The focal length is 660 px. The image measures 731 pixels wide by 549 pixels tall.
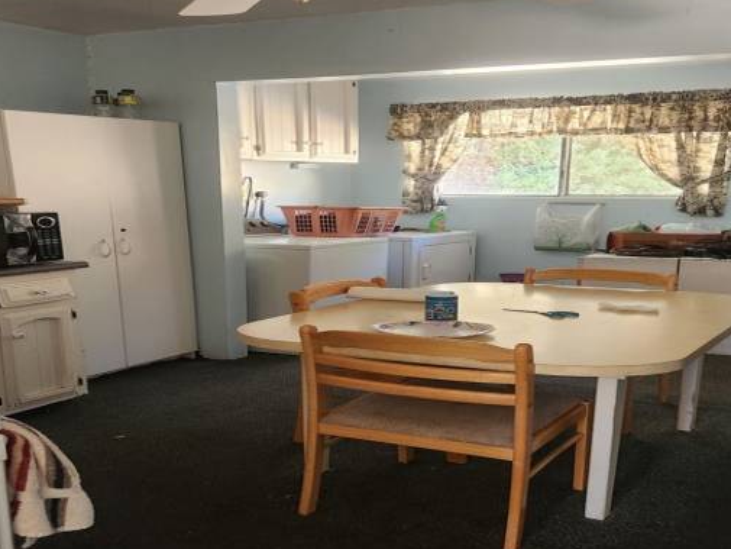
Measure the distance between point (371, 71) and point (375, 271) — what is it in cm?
143

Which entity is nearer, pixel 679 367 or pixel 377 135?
pixel 679 367

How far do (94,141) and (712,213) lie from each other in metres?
4.19

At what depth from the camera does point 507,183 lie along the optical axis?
552 cm

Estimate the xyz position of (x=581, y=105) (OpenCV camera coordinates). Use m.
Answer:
(1.65, -1.30, 5.06)

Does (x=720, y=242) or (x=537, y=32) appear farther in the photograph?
(x=720, y=242)

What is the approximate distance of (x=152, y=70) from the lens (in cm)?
386

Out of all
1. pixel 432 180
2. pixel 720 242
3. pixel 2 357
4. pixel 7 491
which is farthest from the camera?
pixel 432 180

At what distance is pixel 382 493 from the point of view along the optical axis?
2.29 m

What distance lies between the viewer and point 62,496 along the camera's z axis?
116 cm

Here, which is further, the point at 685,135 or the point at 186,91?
the point at 685,135

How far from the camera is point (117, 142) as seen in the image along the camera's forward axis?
3.53 meters

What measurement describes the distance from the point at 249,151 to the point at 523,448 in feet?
9.62

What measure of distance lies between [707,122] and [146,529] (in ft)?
14.7

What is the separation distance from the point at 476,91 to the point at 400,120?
0.68 metres

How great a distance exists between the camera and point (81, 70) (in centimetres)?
393

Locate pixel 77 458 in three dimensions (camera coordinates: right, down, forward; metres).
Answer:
(-1.13, 0.72, 2.62)

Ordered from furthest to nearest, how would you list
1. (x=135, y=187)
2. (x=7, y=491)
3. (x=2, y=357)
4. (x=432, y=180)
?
(x=432, y=180) > (x=135, y=187) > (x=2, y=357) > (x=7, y=491)

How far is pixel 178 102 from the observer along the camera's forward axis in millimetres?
3842

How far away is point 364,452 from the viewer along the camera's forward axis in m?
2.62

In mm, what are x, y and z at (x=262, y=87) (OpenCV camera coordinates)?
(-658, -1196, 4209)

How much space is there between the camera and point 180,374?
147 inches

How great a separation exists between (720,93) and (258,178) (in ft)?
11.0
